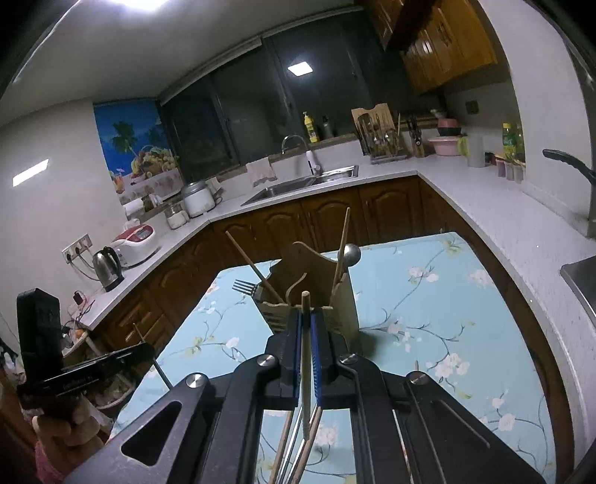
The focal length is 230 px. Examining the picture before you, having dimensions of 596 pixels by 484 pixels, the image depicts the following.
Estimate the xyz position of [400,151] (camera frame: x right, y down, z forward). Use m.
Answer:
(0.699, -0.744, 1.422)

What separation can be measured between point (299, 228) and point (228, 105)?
1.48m

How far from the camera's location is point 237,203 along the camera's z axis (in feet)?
5.75

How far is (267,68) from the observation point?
1.52 metres

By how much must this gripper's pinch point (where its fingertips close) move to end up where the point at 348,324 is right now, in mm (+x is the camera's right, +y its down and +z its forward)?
(70, 70, 212)

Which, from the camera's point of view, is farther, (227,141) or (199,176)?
(199,176)

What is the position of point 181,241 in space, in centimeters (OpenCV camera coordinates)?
(-76.6, -8.6, 130.9)

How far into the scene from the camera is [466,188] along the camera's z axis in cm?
66.5

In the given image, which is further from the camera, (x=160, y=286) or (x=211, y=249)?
(x=211, y=249)

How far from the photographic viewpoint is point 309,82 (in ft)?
5.02

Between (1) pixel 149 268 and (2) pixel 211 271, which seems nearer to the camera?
(1) pixel 149 268

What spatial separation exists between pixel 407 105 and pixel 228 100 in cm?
160.5

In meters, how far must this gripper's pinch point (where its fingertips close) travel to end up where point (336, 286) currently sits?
0.18

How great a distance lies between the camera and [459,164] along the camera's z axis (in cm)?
96.7

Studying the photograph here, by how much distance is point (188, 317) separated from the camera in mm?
597

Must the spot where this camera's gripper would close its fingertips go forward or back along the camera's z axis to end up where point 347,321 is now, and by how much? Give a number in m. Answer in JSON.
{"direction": "forward", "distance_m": 0.205}

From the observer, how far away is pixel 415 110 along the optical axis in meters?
1.40

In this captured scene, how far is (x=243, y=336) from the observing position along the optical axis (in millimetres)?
470

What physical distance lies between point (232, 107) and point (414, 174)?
173.2 cm

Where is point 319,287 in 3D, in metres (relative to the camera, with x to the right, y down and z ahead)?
(0.027, 0.052, 0.372)

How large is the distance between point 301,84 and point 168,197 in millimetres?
1629

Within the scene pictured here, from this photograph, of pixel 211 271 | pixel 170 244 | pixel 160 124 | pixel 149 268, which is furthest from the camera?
pixel 160 124

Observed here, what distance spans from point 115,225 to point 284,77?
183.7 cm

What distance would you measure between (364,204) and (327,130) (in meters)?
0.79

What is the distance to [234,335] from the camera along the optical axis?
1.580 ft

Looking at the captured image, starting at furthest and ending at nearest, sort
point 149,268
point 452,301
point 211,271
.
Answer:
point 211,271
point 149,268
point 452,301

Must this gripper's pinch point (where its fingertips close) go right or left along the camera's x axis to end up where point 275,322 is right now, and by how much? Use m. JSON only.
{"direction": "left", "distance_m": 0.047}
